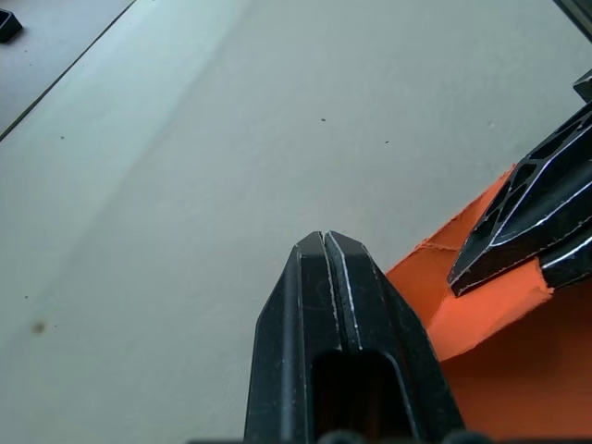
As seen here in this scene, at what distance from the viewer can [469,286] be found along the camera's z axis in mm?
97

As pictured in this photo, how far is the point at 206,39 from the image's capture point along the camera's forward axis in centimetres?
15.1

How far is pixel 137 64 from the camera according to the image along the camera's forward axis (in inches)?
5.77

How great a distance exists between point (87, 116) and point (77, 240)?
0.173ft

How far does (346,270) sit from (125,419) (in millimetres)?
68

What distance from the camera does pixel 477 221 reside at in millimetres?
102

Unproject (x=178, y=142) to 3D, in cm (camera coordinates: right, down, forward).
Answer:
(-4.2, -2.8, 12.9)

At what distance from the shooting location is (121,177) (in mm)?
123

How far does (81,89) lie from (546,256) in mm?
166

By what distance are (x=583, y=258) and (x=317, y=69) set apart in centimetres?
10.7

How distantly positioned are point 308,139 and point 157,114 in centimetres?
5.8

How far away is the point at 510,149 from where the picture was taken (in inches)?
4.77

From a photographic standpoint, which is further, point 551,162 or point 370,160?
point 370,160

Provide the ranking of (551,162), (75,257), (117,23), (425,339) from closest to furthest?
(425,339)
(551,162)
(75,257)
(117,23)

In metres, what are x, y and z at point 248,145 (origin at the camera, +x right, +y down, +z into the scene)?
(-0.017, -0.026, 0.127)

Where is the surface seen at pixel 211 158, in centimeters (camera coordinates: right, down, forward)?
(-2.9, -2.1, 12.5)

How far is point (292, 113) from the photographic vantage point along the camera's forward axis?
132 millimetres

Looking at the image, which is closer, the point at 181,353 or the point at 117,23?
the point at 181,353

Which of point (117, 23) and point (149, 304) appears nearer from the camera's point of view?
point (149, 304)

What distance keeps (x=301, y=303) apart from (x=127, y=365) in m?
0.060

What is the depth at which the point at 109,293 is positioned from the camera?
4.12 inches

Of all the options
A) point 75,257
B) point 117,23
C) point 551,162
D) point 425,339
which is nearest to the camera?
point 425,339

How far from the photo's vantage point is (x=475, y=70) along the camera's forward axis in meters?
0.137
